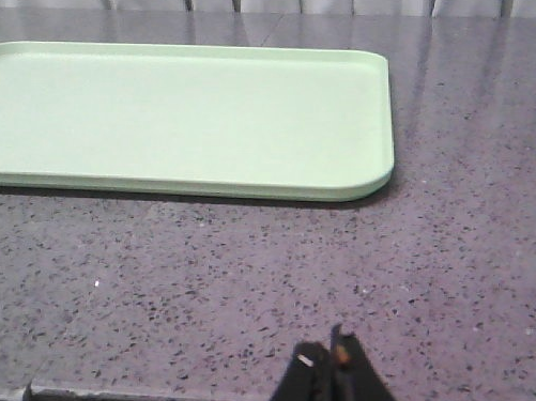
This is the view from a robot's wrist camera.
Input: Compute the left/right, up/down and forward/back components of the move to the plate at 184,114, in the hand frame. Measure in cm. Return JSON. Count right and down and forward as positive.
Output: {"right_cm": -10.3, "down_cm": -1.9, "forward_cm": 29.2}
